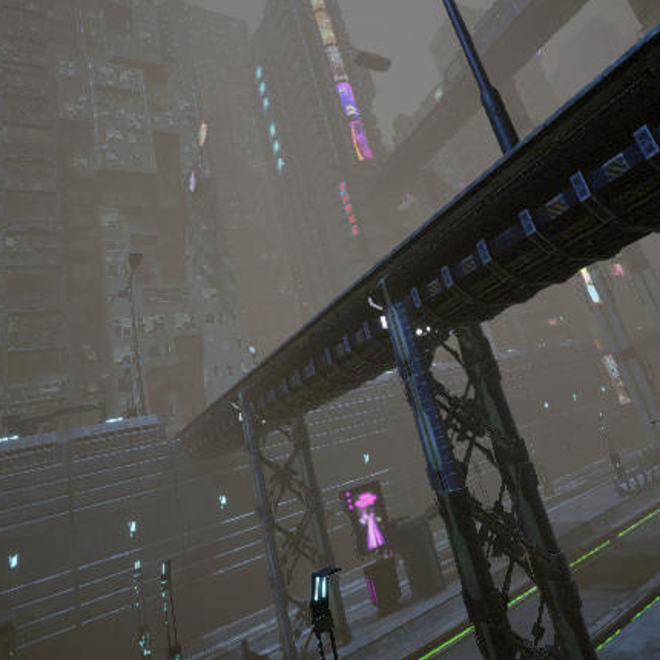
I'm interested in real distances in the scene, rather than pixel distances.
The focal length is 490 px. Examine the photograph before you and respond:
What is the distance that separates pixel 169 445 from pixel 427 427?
2688 centimetres

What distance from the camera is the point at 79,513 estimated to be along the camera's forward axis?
3260 cm

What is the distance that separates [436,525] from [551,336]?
43240mm

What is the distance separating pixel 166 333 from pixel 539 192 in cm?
4842

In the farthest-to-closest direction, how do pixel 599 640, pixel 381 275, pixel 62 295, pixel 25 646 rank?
1. pixel 62 295
2. pixel 25 646
3. pixel 599 640
4. pixel 381 275

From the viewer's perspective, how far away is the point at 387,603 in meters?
25.8

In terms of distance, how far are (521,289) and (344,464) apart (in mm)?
31956

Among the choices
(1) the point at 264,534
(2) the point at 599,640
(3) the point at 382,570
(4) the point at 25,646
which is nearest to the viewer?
(2) the point at 599,640

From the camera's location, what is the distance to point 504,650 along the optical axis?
11639 millimetres

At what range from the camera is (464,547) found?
12.5 metres

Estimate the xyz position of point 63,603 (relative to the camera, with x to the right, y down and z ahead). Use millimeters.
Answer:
(-14688, 15095, 31008)

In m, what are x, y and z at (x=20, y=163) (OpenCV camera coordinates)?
(-30.17, -16.67, 49.98)

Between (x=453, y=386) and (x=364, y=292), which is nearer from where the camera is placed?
(x=364, y=292)

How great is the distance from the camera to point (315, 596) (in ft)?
32.7

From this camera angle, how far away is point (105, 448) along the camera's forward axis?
34726mm

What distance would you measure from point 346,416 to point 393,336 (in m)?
29.3

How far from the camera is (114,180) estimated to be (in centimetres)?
5472

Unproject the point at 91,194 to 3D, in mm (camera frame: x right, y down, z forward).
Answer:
(-25420, -14910, 54294)

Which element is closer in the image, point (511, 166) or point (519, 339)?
point (511, 166)

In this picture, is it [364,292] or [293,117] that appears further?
[293,117]

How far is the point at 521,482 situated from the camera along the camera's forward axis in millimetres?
13710

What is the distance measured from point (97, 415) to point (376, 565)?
3224cm

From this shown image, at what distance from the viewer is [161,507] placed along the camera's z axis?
3482cm
